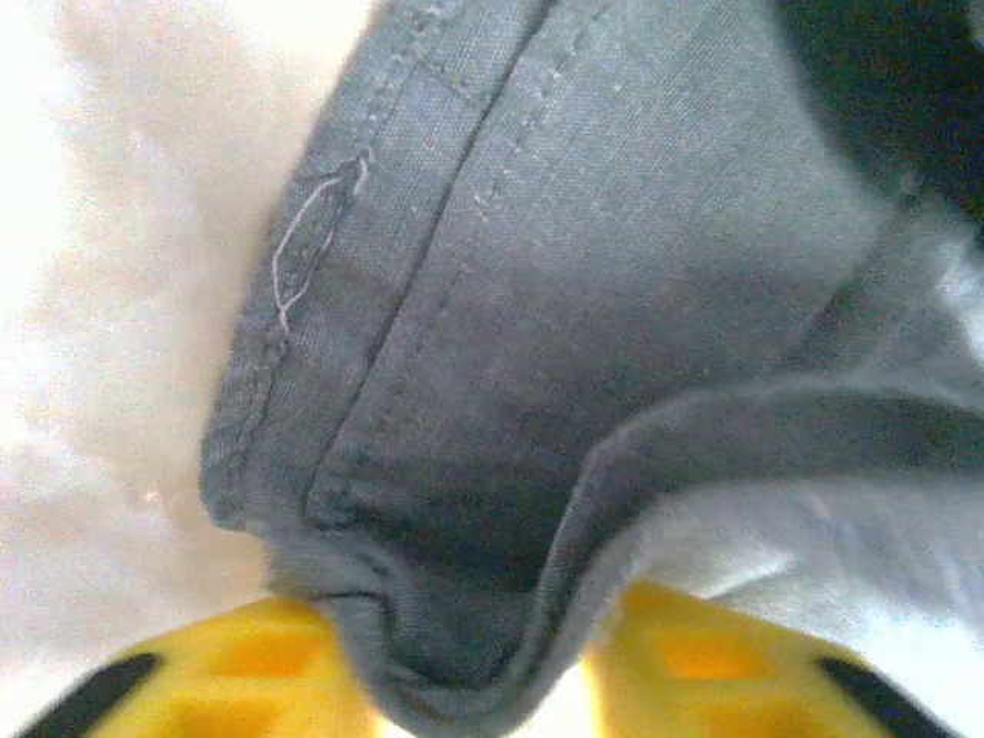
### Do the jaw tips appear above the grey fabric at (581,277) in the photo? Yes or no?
No.

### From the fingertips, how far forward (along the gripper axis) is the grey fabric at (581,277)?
1.1cm forward.

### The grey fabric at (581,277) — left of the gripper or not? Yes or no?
No

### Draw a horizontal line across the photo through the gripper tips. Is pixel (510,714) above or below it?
Below.

